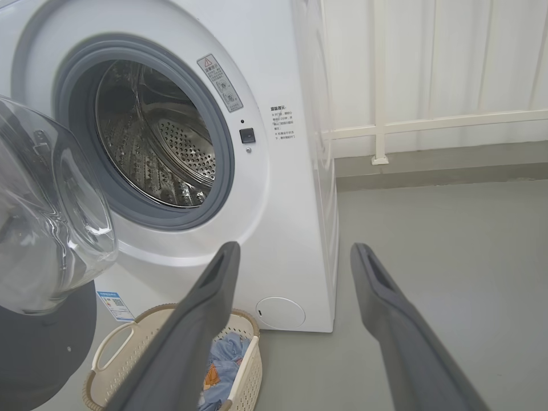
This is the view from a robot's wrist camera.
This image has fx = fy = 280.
130 centimetres — is the spot at pixel 474,264 closer than that to the camera?
Answer:
Yep.
From the camera's point of view, is the spot at pixel 117,101 or the white railing seen at 464,119 farther away?
Answer:
The white railing seen at 464,119.
Not the pixel distance, the real one: how far is the white railing seen at 464,119 from the spot at pixel 249,250? Round it.
Answer:
~114 centimetres.
Tell me how far into the scene the spot at pixel 497,182 sits, measured from the camera. Round it.
Answer:
~108 centimetres.
What distance is the spot at pixel 161,217 from the camera at? Round it.
Answer:
~59 centimetres.
What distance is the spot at pixel 249,250 from the camera at? Round it.
Answer:
~53 centimetres.
